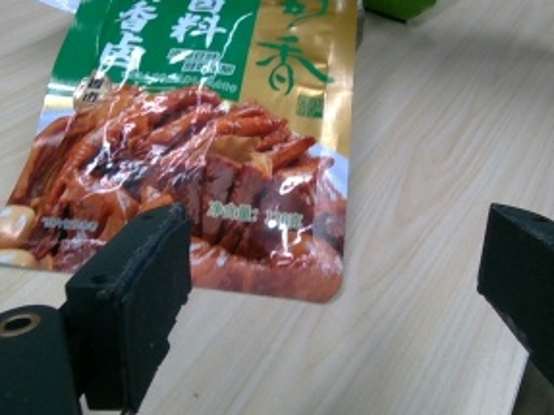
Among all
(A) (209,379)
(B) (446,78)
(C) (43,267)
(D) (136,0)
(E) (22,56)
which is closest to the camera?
(A) (209,379)

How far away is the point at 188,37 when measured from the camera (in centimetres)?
22.9

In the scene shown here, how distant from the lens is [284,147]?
7.97 inches

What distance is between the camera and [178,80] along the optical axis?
0.217 m

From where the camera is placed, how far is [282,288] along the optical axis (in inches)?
7.10

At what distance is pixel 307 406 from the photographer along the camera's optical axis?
0.152 m

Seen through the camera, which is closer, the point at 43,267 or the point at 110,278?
the point at 110,278

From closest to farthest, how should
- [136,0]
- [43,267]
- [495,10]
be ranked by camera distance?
1. [43,267]
2. [136,0]
3. [495,10]

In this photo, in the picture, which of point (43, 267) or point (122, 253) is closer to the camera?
point (122, 253)

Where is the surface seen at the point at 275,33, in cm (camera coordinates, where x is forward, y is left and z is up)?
(22.8, 0.1, 9.5)

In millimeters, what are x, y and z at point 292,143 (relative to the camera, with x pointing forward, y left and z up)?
(204, -8, 31)

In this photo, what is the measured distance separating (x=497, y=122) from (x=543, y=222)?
19.4 cm

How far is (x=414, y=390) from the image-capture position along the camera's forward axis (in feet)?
0.505

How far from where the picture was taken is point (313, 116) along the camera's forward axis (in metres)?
0.209

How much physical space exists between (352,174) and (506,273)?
14.1 cm

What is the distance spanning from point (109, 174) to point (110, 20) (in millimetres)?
97

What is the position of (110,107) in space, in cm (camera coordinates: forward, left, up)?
(21.3, 8.2, 5.0)

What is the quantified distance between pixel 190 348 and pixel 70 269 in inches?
2.67

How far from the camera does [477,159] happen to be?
23.1 cm

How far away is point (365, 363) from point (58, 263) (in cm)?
13.9

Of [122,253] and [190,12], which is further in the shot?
[190,12]

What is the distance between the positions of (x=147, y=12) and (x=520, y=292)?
0.768ft

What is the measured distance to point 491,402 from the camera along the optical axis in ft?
0.493
